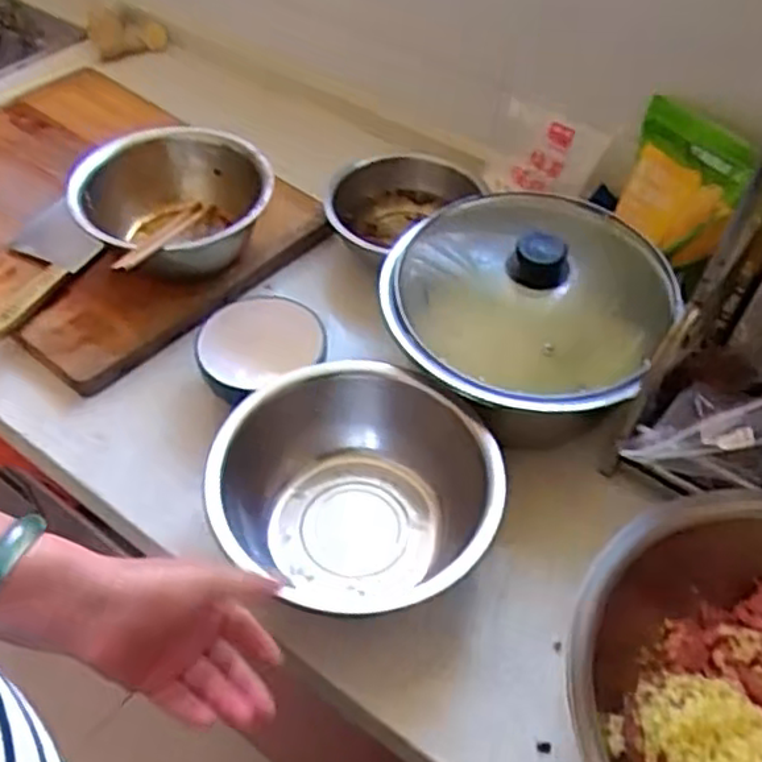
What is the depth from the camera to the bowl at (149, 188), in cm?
82.1
